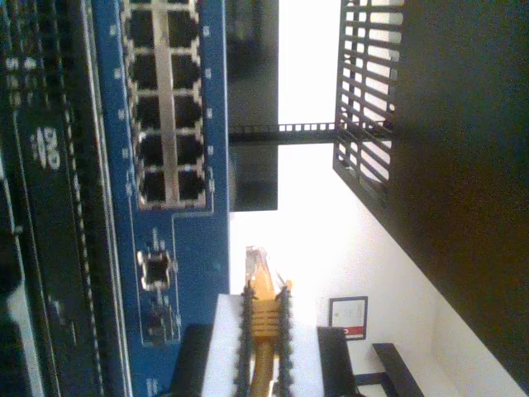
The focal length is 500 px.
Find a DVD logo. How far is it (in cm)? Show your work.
Pixel: (46, 136)
Opposite edges: (45, 127), (50, 167)
Size in the image = √((50 − 45)² + (167 − 127)²) = 40 px
True size ≈ 1.4 cm
Depth = focal length × true size / size in the image = 500 × 1.4 / 40 = 17.5 cm
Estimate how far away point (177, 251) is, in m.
0.204
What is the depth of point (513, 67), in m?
0.270
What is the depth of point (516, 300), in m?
0.275
